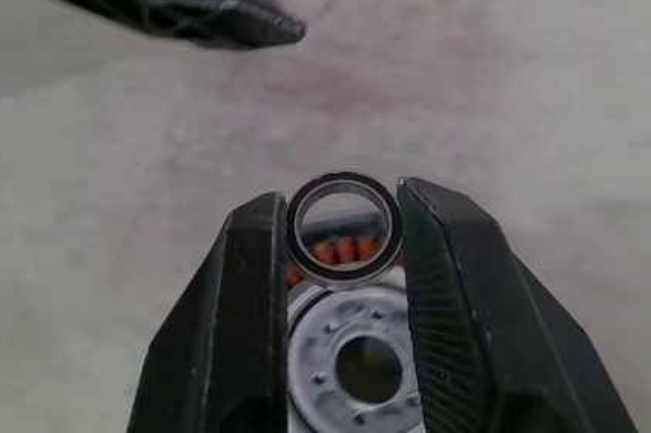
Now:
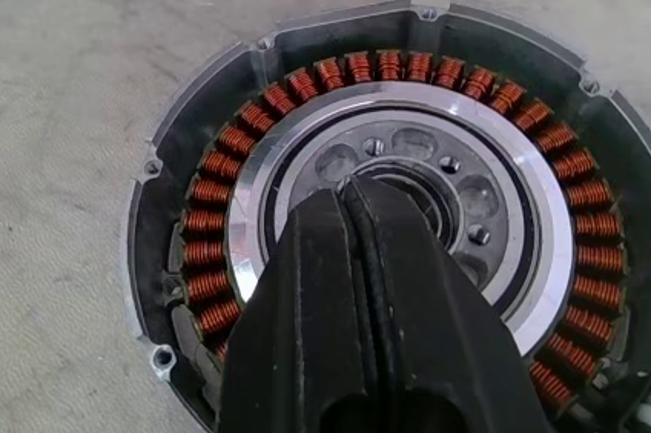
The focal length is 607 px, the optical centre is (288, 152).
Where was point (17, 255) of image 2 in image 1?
[92, 373]
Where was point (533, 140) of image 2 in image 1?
hidden
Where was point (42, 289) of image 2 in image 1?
[111, 401]
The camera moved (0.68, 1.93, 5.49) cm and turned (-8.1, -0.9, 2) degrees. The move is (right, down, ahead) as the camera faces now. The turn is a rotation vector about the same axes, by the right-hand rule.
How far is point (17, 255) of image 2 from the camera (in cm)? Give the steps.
In image 1: (92, 373)
Lens distortion: small
With the camera's turn undone = (92, 373) rotated by (8.1, 0.9, -2) degrees = (116, 285)
Disparity in x = 116 - 17 = 99 px
Pixels from centre = 116 - 288 = -172 px
Depth = (focal length * move right - pixels from centre * move ahead) / disparity = (607 * 0.68 - (-172) * 5.49) / 99 = (412.76 - (-944.28)) / 99 = 1357.04 / 99 = 13.7 cm
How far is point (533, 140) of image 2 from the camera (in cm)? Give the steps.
In image 1: hidden, so can't triangulate
Depth by eye ≈ 11.8 cm
